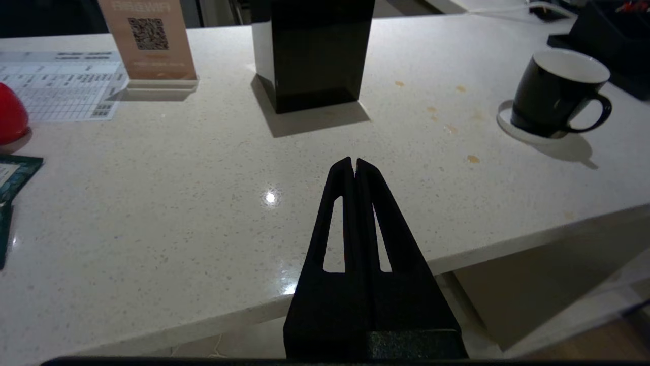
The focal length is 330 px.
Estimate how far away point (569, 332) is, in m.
1.11
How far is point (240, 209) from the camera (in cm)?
35.2
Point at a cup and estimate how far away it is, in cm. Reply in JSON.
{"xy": [565, 77], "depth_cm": 40.9}
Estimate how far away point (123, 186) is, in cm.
35.9
